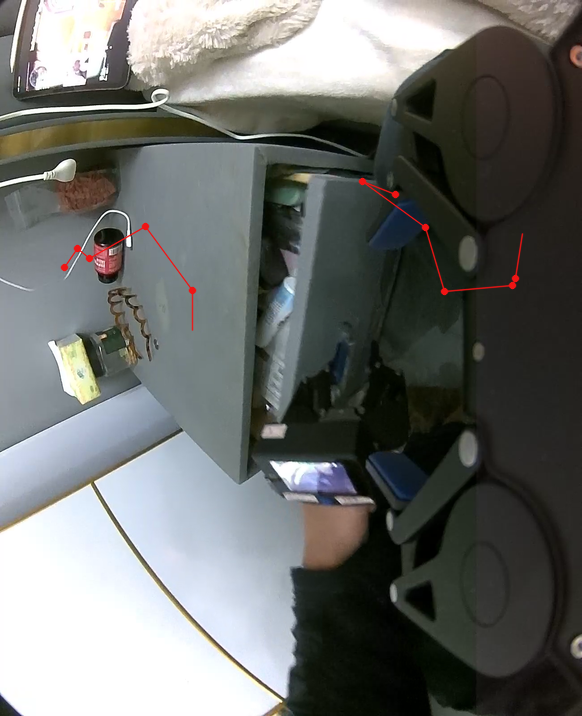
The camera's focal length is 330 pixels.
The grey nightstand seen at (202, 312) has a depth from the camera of 37.8 centimeters.
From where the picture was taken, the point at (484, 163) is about 4.4 centimeters away.
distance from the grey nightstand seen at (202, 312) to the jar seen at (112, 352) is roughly 32.6 centimeters
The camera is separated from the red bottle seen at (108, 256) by 46.7 centimeters.
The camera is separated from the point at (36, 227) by 42.3 centimeters.
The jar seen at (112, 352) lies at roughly 58.7 centimeters from the camera.
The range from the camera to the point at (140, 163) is 36.5 centimeters.
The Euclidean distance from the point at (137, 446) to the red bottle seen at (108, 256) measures 43.7 centimeters.
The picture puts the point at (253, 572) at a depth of 48.7 centimeters.
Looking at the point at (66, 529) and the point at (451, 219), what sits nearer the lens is the point at (451, 219).
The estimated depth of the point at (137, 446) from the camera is 68.7 centimeters.
